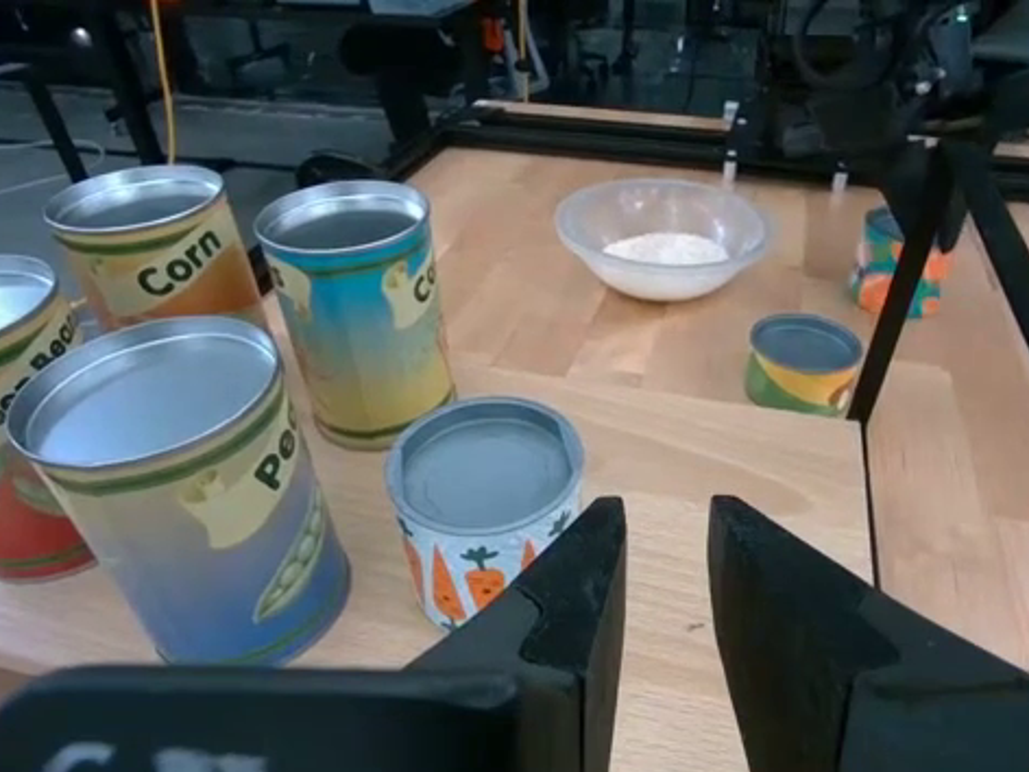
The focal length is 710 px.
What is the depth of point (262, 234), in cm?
26.7
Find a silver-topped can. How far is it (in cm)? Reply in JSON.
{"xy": [151, 421], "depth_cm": 18.8}
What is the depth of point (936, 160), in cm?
25.0
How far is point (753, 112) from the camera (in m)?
0.725
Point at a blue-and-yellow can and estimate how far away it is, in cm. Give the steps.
Pixel: (345, 230)
Edges: (291, 335), (434, 290)
Size in the image = sqrt((434 - 291)^2 + (335 - 290)^2) = 150 px
True size ≈ 6.0 cm
Distance from the camera = focal length * true size / size in the image = 710 * 6.0 / 150 = 28.4 cm
